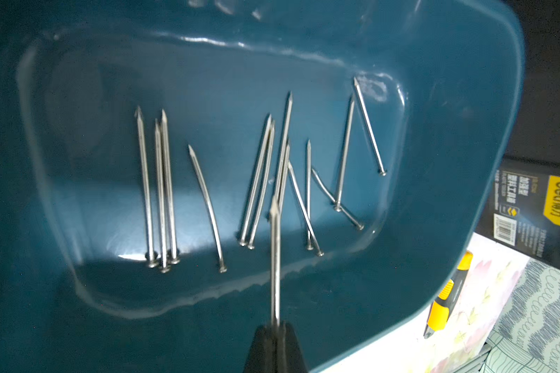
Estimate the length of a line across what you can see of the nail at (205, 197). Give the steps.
Physical size ≈ 7.3 cm
Opposite edges: (193, 148), (224, 272)
Size in the image = √((224 - 193)² + (272 - 148)²) = 128 px
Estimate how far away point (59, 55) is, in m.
0.09
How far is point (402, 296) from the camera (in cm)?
16.8
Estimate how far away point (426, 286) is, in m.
0.17
